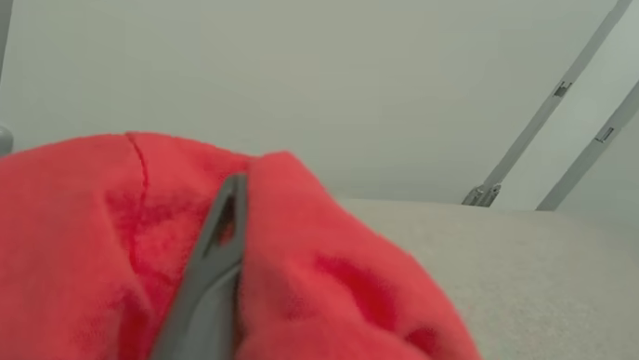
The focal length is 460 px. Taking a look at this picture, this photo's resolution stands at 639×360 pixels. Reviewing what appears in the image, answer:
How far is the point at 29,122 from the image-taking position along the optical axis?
479 mm

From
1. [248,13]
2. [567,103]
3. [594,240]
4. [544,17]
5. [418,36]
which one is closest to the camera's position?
[248,13]

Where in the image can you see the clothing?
(18, 250)

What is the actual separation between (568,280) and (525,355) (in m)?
0.174

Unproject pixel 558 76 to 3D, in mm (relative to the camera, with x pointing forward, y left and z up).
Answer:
(990, -486, 212)

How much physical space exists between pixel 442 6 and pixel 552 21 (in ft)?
0.932

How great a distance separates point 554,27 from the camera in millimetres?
870

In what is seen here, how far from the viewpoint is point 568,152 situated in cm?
102.0

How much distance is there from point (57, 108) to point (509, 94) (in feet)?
2.681

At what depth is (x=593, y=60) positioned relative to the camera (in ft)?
3.189

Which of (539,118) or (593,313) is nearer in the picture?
(593,313)

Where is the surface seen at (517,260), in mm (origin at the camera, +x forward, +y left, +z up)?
(451, -182, -74)

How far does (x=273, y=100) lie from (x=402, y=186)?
422 mm

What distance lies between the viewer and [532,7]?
80.2cm

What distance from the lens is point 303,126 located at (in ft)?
2.331

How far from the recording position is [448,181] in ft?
3.449

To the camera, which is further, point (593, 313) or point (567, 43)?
point (567, 43)

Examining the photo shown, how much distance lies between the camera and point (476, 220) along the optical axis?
1.618ft
